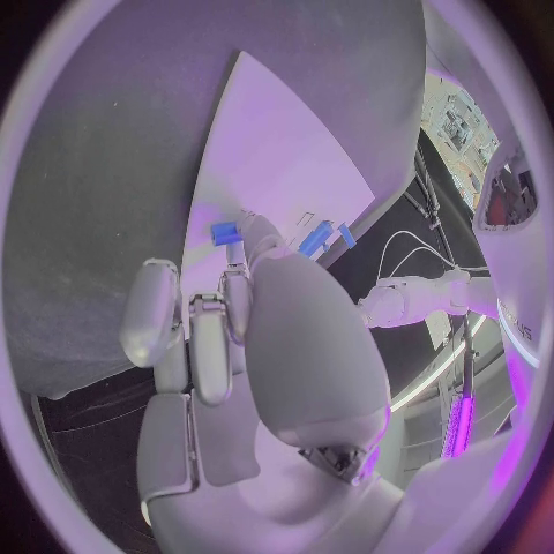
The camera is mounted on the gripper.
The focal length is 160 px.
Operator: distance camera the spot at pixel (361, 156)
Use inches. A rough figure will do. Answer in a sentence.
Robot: The spot at pixel (361, 156) lies at roughly 6 in from the camera.
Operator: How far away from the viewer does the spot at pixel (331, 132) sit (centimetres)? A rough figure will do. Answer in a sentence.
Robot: The spot at pixel (331, 132) appears at a camera distance of 10 cm.
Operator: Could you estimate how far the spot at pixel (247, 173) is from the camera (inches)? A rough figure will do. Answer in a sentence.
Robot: From the viewpoint of this photo, the spot at pixel (247, 173) is 4 in away.
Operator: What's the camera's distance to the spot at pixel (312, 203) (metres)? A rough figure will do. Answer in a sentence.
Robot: The estimated depth of the spot at pixel (312, 203) from the camera is 0.17 m.
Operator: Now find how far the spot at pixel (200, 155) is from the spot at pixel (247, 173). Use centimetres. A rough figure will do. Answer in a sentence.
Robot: A straight line from the spot at pixel (247, 173) to the spot at pixel (200, 155) would be 3 cm long.
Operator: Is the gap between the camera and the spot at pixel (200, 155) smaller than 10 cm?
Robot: yes
